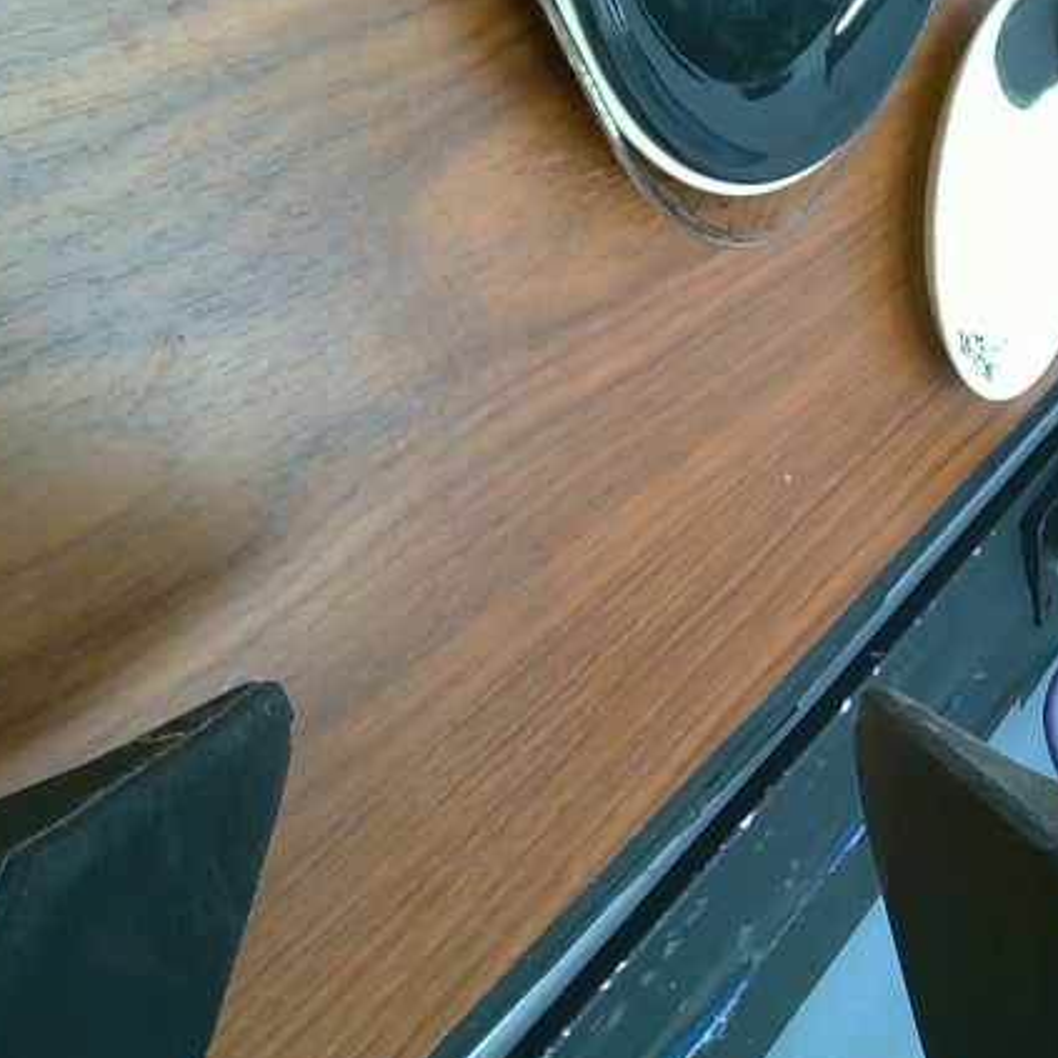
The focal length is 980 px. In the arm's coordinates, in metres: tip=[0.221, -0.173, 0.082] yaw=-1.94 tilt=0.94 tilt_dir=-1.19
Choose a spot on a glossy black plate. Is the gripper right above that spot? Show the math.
Glossy black plate: pixel (749, 48)
Spot straight below the gripper: (319, 594)
Gap right in the image ≈ 0.106 m
Gap up in the image ≈ 0.116 m
Image right, in the arm's axes = (cos(yaw), sin(yaw)) = (cos(-1.94), sin(-1.94)) = (-0.361, -0.933)
Image up, in the arm's axes = (-sin(yaw), cos(yaw)) = (0.933, -0.361)
Move = gap right × image right + gap up × image up = 0.106 × (-0.361, -0.933) + 0.116 × (0.933, -0.361) = (0.070, -0.141) m
Goal = tip + move = (0.221, -0.173) + (0.070, -0.141) = (0.291, -0.314) m
Distance to move = √(0.070² + (-0.141)²) = 0.157 m
Lined up (within 0.02 m)? 0.157 ≥ 0.02, so no
